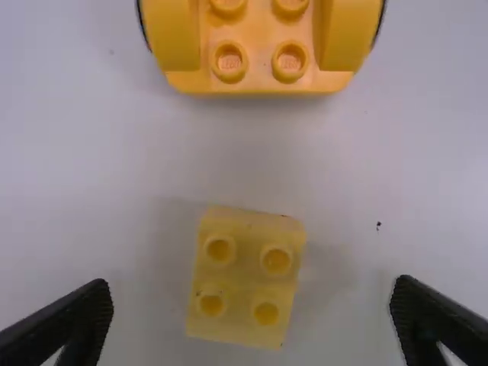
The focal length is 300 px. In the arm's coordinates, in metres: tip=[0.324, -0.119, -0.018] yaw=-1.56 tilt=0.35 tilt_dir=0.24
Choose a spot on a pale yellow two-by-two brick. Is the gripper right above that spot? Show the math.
Pale yellow two-by-two brick: at (244, 284)
Spot straight below the gripper: (252, 293)
Gap right in the picture ≈ -0.002 m
Gap up in the picture ≈ 0.005 m
Picture right, in the arm's axes = (cos(yaw), sin(yaw)) = (cos(-1.56), sin(-1.56)) = (0.011, -1.000)
Picture up, in the arm's axes = (-sin(yaw), cos(yaw)) = (1.000, 0.011)
Move = gap right × picture right + gap up × picture up = -0.002 × (0.011, -1.000) + 0.005 × (1.000, 0.011) = (0.005, 0.002) m
Target = tip + move = (0.324, -0.119) + (0.005, 0.002) = (0.329, -0.117) m
Length of the move = √(0.005² + 0.002²) = 0.005 m
Lined up (within 0.02 m)? 0.005 < 0.02, so yes
